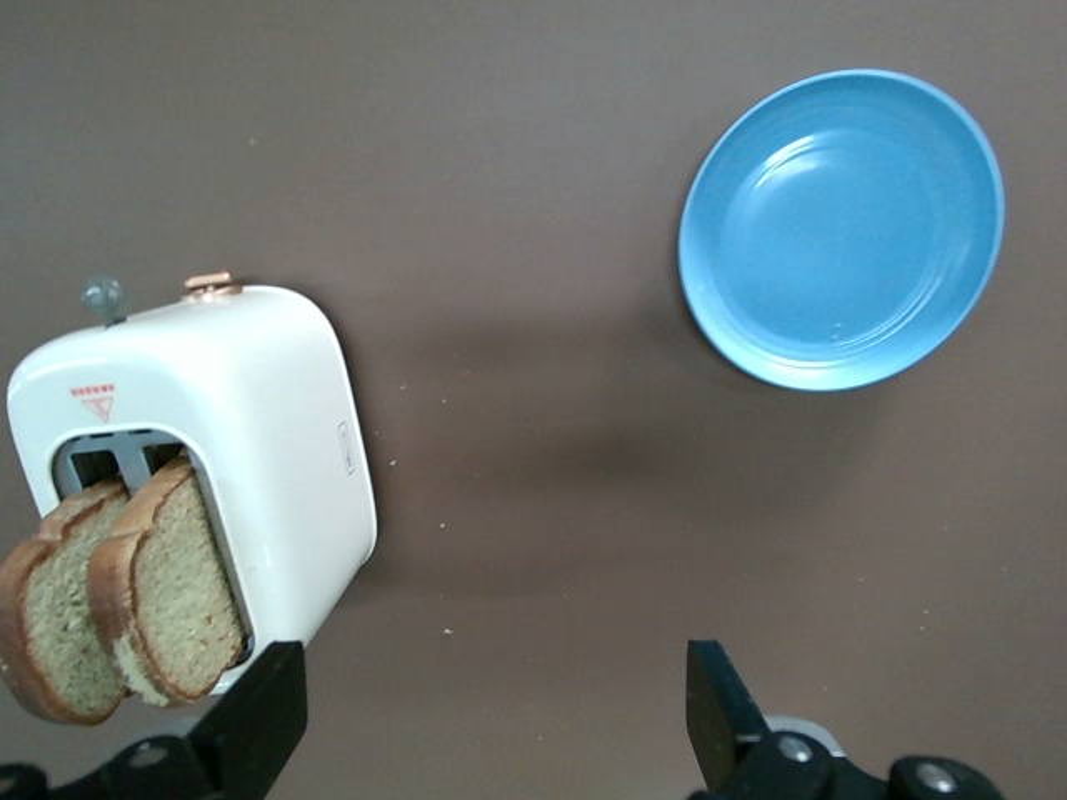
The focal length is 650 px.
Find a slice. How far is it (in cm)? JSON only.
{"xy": [57, 667], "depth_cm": 30.2}
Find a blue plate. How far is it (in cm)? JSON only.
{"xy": [842, 217], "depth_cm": 42.3}
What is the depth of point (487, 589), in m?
0.536
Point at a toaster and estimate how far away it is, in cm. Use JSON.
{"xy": [230, 375], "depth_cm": 34.0}
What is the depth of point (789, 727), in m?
0.554
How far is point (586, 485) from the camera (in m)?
0.501
